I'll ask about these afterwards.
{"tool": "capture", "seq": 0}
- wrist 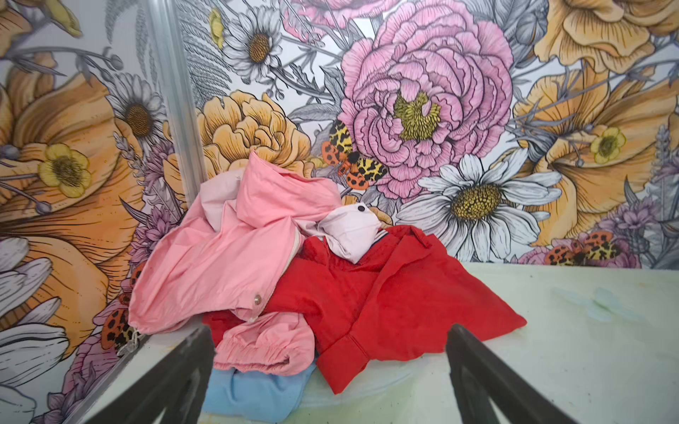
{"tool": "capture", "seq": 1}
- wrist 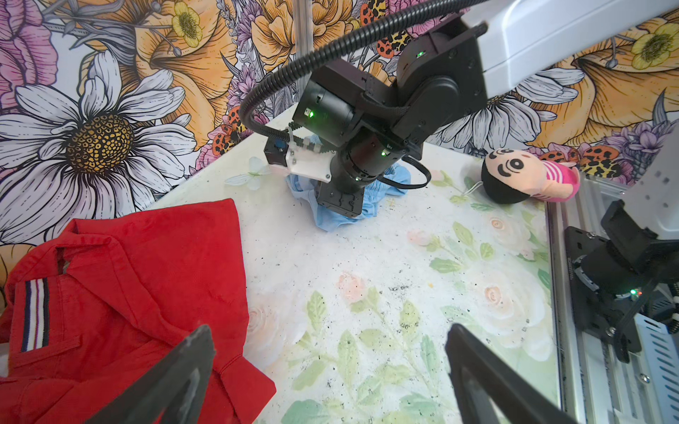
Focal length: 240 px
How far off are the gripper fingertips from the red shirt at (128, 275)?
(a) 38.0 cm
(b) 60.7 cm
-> a
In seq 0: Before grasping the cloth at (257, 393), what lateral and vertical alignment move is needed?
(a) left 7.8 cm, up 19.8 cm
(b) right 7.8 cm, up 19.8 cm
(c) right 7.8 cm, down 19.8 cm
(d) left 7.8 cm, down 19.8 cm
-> d
